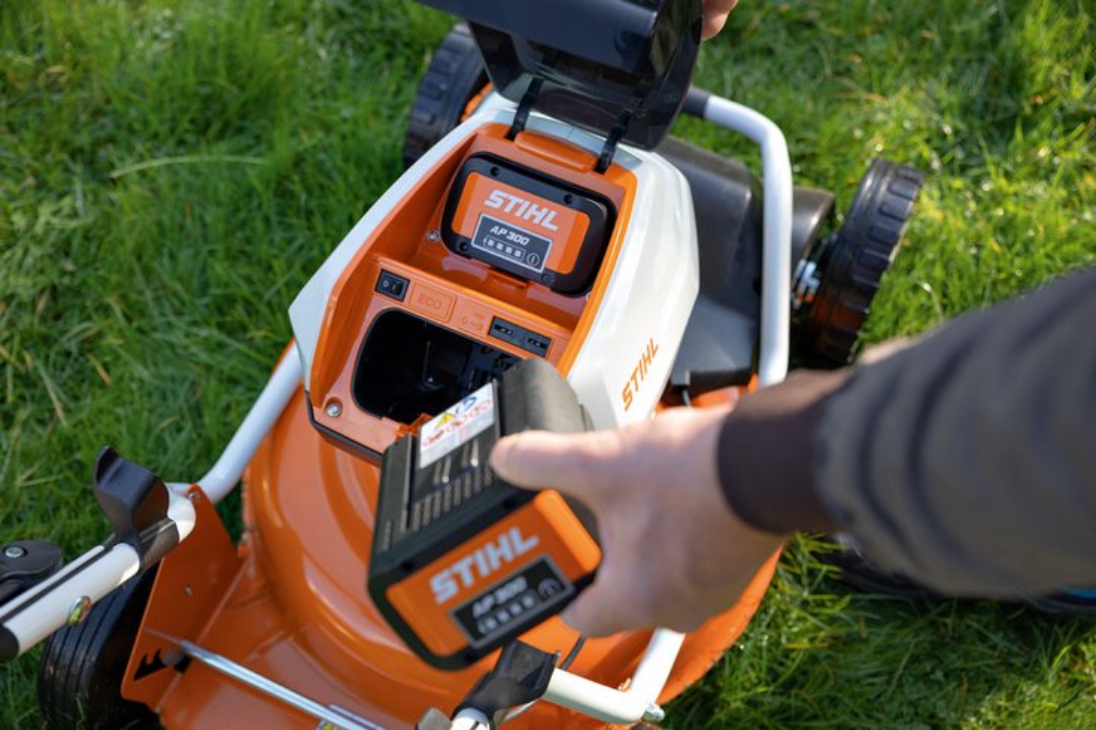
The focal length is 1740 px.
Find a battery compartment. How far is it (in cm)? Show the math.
Position in the image: (419, 367)
Edges: (354, 373), (519, 358)
Span in pixels = sqrt((519 - 354)^2 + (373 - 358)^2) = 166 px
Real span: about 11.8 cm
Depth = focal length * real span / span in pixels = 1740 * 11.8 / 166 = 123.7 cm
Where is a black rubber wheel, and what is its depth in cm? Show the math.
Position in the image: (853, 264)
Edges: (808, 364), (899, 166)
Span in pixels = sqrt((899 - 808)^2 + (364 - 166)^2) = 218 px
Real span: about 18.1 cm
Depth = focal length * real span / span in pixels = 1740 * 18.1 / 218 = 144.5 cm
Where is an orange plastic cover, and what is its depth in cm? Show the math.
Position in the image: (524, 219)
Edges: (463, 194), (582, 245)
Span in pixels = sqrt((582 - 463)^2 + (245 - 194)^2) = 129 px
Real span: about 9.1 cm
Depth = focal length * real span / span in pixels = 1740 * 9.1 / 129 = 122.7 cm
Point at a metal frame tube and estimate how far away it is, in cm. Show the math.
Position in the image: (771, 230)
Edges: (753, 110), (783, 379)
Span in pixels = sqrt((783 - 753)^2 + (379 - 110)^2) = 271 px
Real span: about 21.1 cm
Depth = focal length * real span / span in pixels = 1740 * 21.1 / 271 = 135.5 cm
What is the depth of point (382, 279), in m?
1.199
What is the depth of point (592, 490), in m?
0.934
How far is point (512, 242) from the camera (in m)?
1.222
